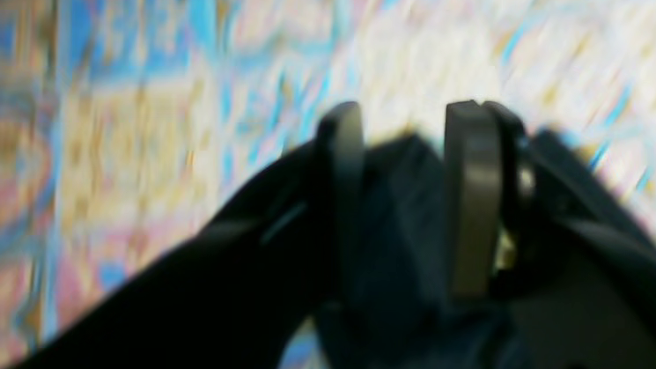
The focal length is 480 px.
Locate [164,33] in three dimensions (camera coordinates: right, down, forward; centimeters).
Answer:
(-10.6, -10.1, 34.0)

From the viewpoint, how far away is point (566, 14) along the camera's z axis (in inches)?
12.01

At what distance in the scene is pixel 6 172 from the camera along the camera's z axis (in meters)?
0.33

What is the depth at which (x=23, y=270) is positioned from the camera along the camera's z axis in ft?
1.03

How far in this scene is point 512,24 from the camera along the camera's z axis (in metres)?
0.31

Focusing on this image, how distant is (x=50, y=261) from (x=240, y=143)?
12.6 centimetres

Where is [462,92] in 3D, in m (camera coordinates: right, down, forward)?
(0.088, -0.060, 0.301)

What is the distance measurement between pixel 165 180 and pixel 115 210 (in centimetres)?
3.3

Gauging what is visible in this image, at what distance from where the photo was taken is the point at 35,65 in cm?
34.7

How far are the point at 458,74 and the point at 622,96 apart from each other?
11.2 cm

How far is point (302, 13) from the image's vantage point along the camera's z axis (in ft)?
1.08

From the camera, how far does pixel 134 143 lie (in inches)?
12.78

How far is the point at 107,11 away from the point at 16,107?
0.274ft

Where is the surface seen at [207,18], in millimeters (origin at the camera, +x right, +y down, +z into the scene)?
(-79, -113, 339)

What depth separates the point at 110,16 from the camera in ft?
1.15

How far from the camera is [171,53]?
33.6cm

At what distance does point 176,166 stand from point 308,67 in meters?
0.10

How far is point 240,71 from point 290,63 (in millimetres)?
32
